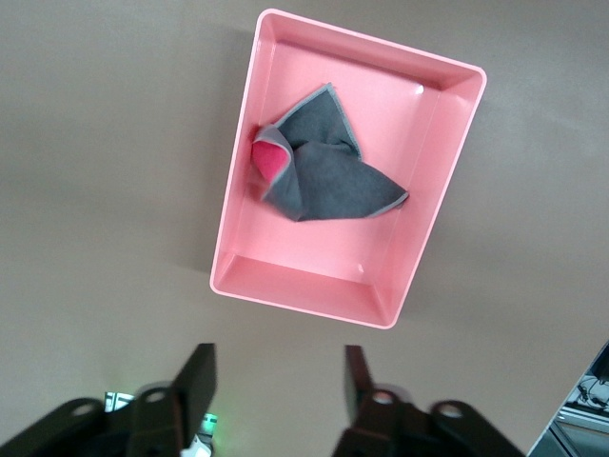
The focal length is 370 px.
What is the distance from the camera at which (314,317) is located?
579 mm

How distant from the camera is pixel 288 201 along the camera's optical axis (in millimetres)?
480

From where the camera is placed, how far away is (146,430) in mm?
95

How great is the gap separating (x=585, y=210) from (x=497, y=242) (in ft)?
0.424

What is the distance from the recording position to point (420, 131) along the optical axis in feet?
1.594

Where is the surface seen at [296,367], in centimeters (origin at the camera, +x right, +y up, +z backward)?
(-1.7, -22.9, -61.0)

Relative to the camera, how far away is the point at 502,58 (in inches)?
17.99

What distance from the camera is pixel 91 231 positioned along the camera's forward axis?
532mm

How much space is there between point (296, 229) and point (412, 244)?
0.164m

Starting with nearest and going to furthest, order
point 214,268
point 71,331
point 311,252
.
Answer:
1. point 214,268
2. point 311,252
3. point 71,331

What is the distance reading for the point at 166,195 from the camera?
51.4 centimetres

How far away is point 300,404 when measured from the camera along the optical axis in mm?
635

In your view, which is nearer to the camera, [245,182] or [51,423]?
[51,423]

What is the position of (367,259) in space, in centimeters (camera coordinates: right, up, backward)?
(9.0, -4.3, -54.5)

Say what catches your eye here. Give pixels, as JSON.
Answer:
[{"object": "bin", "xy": [236, 222]}]

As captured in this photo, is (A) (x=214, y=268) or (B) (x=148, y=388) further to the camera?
(B) (x=148, y=388)

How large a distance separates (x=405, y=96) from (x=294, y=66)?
0.483 ft

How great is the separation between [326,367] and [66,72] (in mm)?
565
